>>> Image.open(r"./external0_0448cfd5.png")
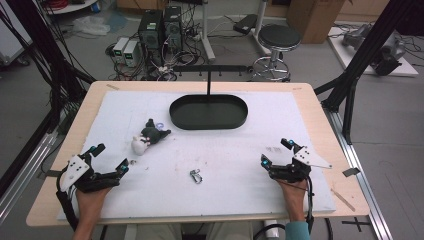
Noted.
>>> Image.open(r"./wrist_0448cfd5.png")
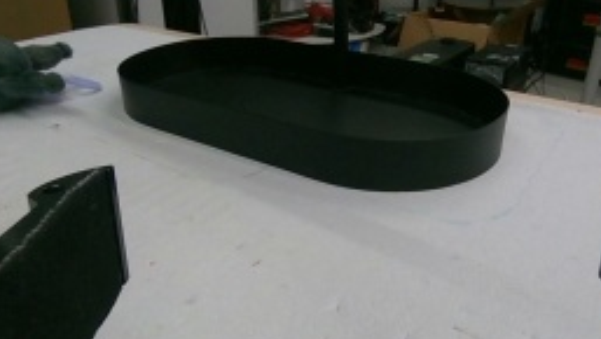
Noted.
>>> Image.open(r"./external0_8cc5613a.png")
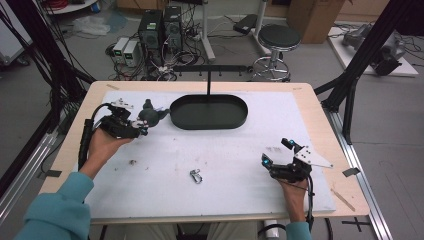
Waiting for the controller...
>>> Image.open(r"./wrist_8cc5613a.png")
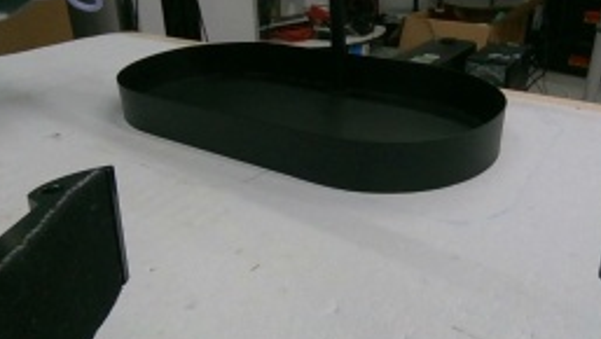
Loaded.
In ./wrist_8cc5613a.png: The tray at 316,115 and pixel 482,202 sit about 6in from each other.
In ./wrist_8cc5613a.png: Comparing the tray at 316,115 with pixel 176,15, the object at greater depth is pixel 176,15.
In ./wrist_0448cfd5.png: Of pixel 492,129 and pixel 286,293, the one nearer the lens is pixel 286,293.
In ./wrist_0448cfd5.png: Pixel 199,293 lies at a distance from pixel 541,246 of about 6in.
